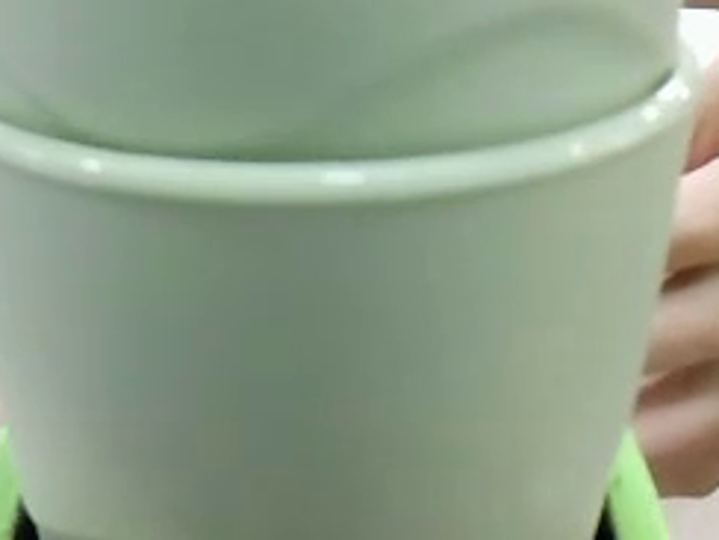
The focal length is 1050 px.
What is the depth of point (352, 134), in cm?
6.9
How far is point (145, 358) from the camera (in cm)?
7.8
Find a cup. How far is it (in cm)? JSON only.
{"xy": [319, 399], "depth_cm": 7.6}
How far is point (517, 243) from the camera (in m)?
0.072
